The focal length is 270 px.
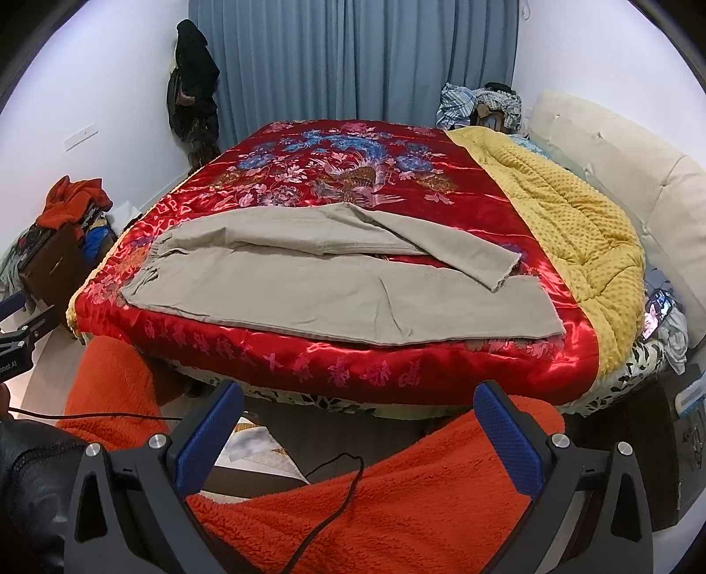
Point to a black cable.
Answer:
[340,510]

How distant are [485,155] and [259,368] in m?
1.347

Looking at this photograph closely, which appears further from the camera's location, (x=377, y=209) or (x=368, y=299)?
(x=377, y=209)

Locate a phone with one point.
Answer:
[657,309]

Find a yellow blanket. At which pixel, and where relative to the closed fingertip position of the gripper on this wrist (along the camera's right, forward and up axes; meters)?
(565, 229), offset (0.640, 0.495, 0.260)

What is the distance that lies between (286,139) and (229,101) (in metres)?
1.762

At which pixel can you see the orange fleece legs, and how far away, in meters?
(397, 507), 0.189 meters

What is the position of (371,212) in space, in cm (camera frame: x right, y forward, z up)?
(3.6, 61.3, 21.3)

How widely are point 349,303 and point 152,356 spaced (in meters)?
0.458

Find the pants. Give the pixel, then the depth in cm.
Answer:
(331,287), 47.6 cm

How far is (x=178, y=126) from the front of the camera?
1787 millimetres

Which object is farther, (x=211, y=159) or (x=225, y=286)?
(x=211, y=159)

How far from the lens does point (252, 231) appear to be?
548mm

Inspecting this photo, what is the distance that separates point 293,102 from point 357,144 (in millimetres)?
1644

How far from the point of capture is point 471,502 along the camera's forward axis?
17.9 centimetres

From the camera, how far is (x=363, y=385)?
15.41 inches

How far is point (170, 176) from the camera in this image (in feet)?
6.757

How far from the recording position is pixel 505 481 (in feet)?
0.609

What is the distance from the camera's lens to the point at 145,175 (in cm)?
170.7

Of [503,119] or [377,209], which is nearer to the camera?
[377,209]

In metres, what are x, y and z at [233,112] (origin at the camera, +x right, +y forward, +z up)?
(-1.295, 2.126, 2.017)

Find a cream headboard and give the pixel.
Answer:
[617, 176]

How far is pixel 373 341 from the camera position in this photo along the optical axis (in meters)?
0.392
